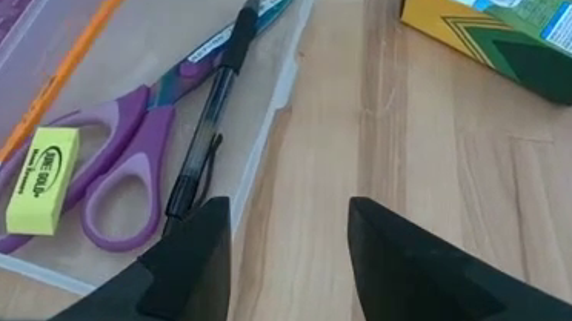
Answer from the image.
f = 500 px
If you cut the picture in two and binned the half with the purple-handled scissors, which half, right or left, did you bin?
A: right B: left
B: left

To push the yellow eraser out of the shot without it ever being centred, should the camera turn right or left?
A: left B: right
B: right

